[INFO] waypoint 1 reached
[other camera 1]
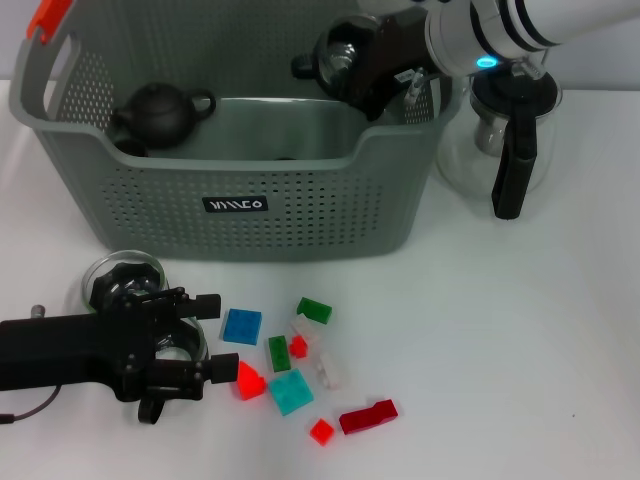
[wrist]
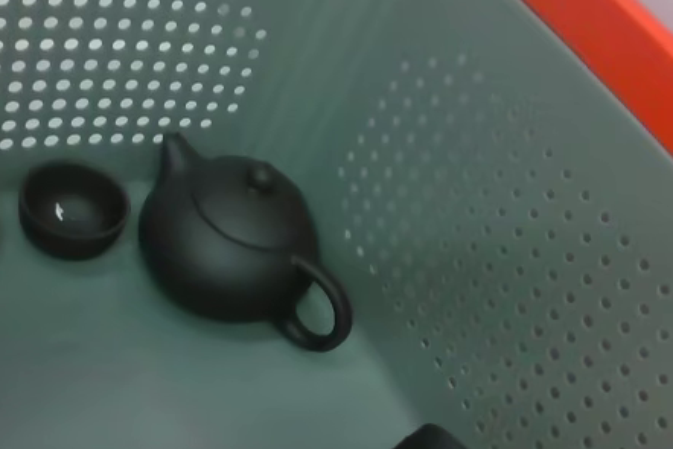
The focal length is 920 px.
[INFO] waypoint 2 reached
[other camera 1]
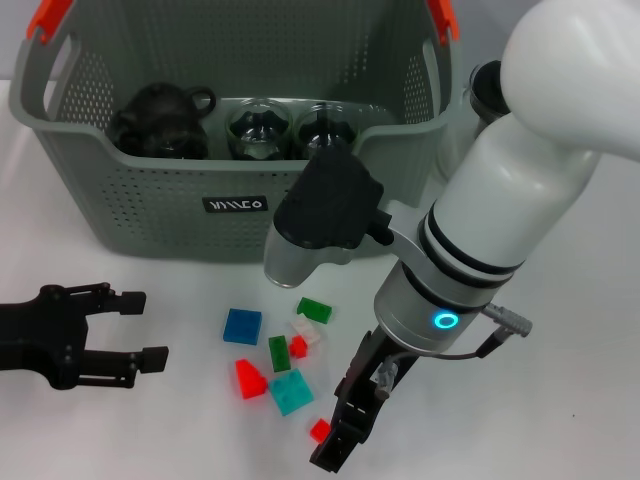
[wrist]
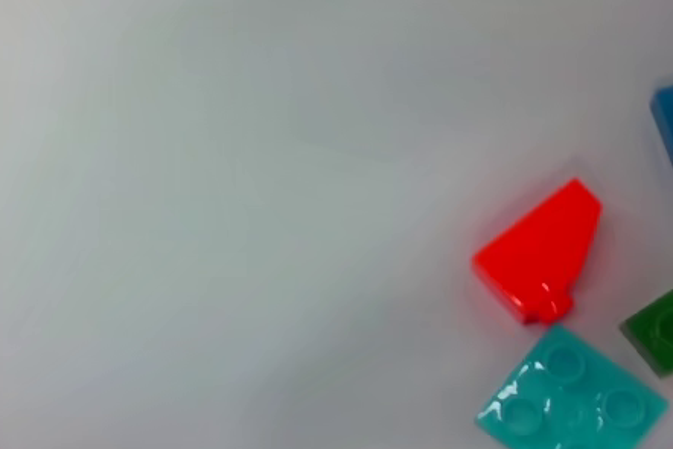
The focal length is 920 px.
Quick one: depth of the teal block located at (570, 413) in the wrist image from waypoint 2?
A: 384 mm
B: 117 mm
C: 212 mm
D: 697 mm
C: 212 mm
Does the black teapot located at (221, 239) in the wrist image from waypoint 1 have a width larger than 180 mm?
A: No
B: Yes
A: No
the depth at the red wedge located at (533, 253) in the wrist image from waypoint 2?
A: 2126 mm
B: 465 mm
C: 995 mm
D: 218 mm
D: 218 mm
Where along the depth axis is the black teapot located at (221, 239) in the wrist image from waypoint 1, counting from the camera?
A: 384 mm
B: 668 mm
A: 384 mm
